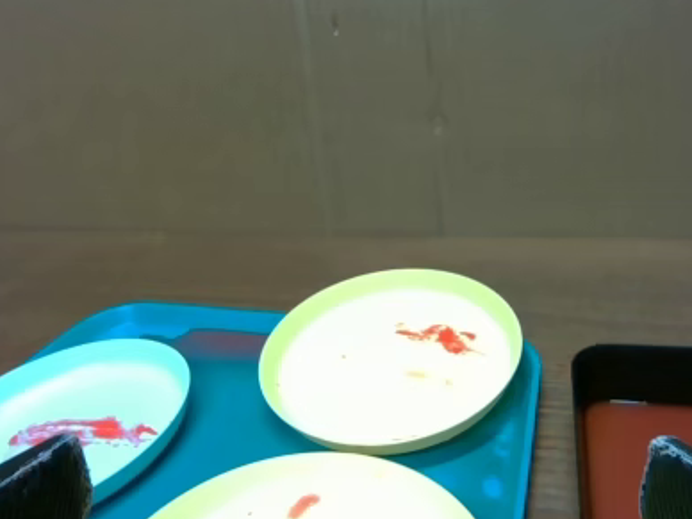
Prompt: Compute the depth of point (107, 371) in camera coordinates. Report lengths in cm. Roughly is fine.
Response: 47cm

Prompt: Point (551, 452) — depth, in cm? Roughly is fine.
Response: 34cm

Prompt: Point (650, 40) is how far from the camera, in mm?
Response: 505mm

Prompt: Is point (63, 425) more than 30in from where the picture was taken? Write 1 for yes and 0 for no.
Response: 0

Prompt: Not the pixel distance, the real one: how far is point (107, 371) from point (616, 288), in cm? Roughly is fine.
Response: 43cm

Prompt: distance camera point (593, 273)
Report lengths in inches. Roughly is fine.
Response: 21in

